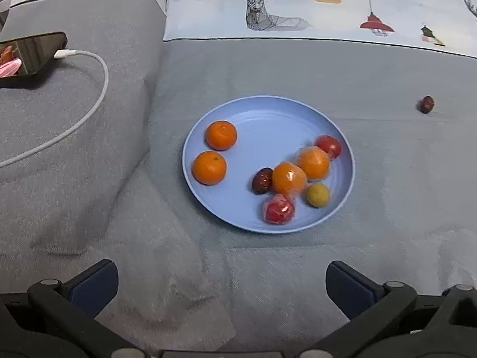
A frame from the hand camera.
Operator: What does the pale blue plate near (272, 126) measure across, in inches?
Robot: 7.8 in
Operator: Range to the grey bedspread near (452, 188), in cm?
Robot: 34.5 cm
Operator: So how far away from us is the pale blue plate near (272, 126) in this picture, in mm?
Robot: 401 mm
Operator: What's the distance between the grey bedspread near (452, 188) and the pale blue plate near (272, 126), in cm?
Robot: 25.8 cm
